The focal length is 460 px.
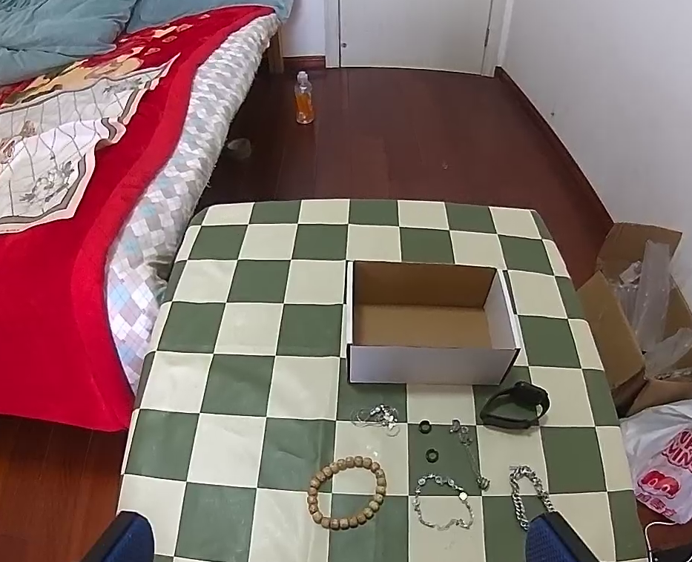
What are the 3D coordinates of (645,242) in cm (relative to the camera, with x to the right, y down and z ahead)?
(74.3, -13.7, 96.4)

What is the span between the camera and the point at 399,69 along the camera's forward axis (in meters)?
2.376

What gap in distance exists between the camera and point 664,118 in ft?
3.308

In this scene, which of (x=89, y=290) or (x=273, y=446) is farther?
(x=89, y=290)

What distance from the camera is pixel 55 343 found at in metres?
0.584

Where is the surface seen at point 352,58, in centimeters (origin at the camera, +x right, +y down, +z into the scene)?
(4.2, -127.5, 235.8)

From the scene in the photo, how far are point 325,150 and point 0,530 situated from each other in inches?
63.20

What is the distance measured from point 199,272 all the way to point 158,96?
624 mm

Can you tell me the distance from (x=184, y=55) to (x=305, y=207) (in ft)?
2.768

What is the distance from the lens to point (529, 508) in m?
0.390

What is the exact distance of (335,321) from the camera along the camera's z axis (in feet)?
1.819

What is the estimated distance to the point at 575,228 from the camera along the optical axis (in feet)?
4.726

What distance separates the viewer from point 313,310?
22.32 inches

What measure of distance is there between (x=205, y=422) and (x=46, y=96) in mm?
1391

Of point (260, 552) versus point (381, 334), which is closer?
point (260, 552)

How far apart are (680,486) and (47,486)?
4.561ft

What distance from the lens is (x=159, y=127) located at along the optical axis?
0.867 meters

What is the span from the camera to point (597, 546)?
35.6cm

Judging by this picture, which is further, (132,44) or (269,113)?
(269,113)

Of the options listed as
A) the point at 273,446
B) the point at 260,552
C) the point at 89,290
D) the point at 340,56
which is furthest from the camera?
the point at 340,56

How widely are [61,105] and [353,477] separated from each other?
4.341 ft

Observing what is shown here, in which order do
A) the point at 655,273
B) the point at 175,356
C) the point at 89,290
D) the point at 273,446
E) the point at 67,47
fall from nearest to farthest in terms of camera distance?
the point at 273,446, the point at 175,356, the point at 89,290, the point at 655,273, the point at 67,47

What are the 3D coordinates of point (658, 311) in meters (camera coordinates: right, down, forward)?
(0.795, 0.032, 0.966)
